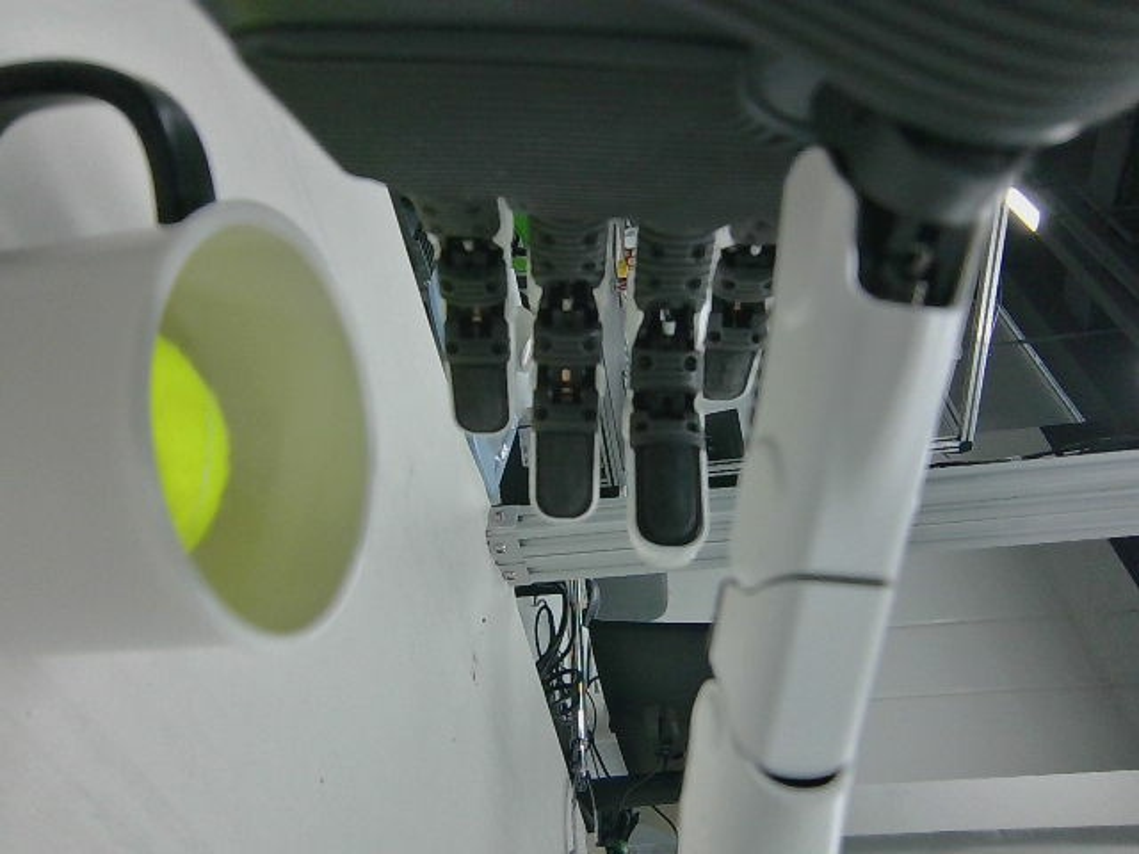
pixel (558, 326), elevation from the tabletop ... 145 mm
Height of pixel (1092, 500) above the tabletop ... 437 mm
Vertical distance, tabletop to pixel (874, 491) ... 190 mm
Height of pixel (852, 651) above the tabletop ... 187 mm
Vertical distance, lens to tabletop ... 173 mm
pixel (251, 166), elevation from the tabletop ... 0 mm
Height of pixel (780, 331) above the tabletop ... 183 mm
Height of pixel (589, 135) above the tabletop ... 166 mm
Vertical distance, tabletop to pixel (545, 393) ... 139 mm
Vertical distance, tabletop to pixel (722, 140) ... 179 mm
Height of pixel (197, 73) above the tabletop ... 0 mm
